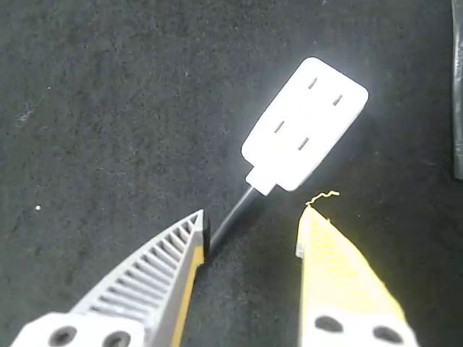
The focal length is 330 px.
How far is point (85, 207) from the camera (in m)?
0.17
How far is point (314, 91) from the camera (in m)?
0.13
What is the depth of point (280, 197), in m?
0.15
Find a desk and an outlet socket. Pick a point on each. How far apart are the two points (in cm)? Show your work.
Desk: pixel (87, 109), depth ~ 17.2 cm
Outlet socket: pixel (304, 123), depth ~ 12.8 cm
Offset across the image ~ 10.3 cm
Depth offset = 17.2 - 12.8 = 4.4 cm
Straight-line distance = sqrt(offset across the image**2 + depth offset**2) = sqrt(10.3**2 + 4.4**2) = 11.2 cm
